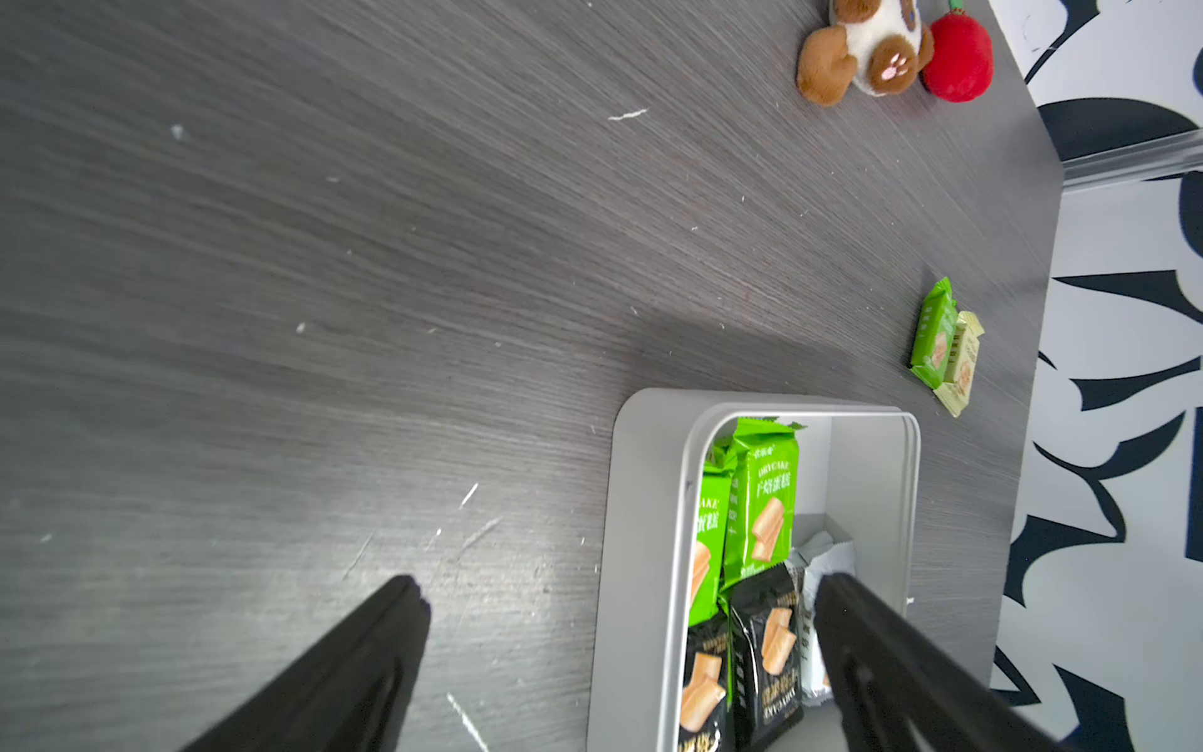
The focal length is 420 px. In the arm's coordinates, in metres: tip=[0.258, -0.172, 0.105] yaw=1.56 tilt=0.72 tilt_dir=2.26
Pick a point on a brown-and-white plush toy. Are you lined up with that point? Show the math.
Brown-and-white plush toy: at (874, 48)
Spot straight below the gripper: (482, 492)
Error right in the image ~ 0.233 m
Error up in the image ~ 0.229 m
Image right, in the arm's axes = (cos(yaw), sin(yaw)) = (cos(1.56), sin(1.56)) = (0.011, 1.000)
Image up, in the arm's axes = (-sin(yaw), cos(yaw)) = (-1.000, 0.011)
Move = error right * image right + error up * image up = 0.233 * (0.011, 1.000) + 0.229 * (-1.000, 0.011) = (-0.226, 0.236) m
New position = tip + move = (0.258, -0.172) + (-0.226, 0.236) = (0.032, 0.064) m
Length of the move = sqrt((-0.226)**2 + 0.236**2) = 0.327 m
Lined up (within 0.02 m)? 0.327 >= 0.02, so no
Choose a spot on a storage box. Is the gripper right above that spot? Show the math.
Storage box: at (858, 442)
Spot straight below the gripper: (482, 492)
Error right in the image ~ 0.245 m
Error up in the image ~ -0.004 m
Image right, in the arm's axes = (cos(yaw), sin(yaw)) = (cos(1.56), sin(1.56)) = (0.011, 1.000)
Image up, in the arm's axes = (-sin(yaw), cos(yaw)) = (-1.000, 0.011)
Move = error right * image right + error up * image up = 0.245 * (0.011, 1.000) + (-0.004) * (-1.000, 0.011) = (0.007, 0.245) m
New position = tip + move = (0.258, -0.172) + (0.007, 0.245) = (0.265, 0.073) m
Length of the move = sqrt(0.007**2 + 0.245**2) = 0.245 m
Lined up (within 0.02 m)? 0.245 >= 0.02, so no
